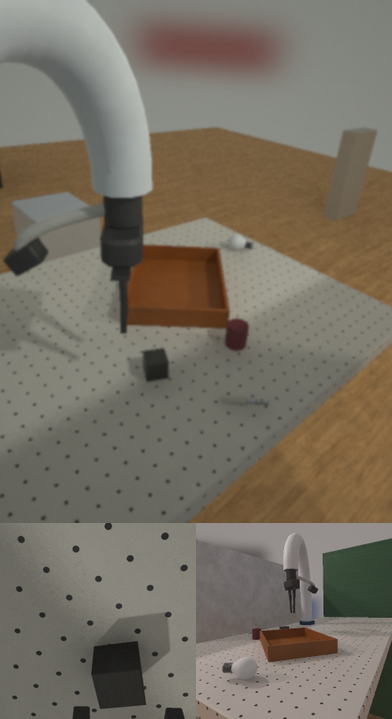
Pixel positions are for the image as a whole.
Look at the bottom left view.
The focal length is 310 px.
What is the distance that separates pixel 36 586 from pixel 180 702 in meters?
0.137

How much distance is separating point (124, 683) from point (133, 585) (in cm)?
5.9

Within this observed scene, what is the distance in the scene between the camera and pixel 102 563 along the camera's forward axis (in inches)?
7.00

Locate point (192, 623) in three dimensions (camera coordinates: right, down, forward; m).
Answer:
(0.060, 0.002, 0.196)

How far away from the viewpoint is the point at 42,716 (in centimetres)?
24.6

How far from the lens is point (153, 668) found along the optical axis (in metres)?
0.216

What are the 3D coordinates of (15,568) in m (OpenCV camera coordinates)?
(-0.049, -0.031, 0.182)

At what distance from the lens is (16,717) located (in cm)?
24.9

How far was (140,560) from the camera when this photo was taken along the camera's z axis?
17.6 cm

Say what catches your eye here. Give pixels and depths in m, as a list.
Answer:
- block (118, 675): 0.182 m

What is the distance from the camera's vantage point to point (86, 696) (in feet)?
0.763

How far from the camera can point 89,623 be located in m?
0.199

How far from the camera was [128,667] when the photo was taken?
183mm
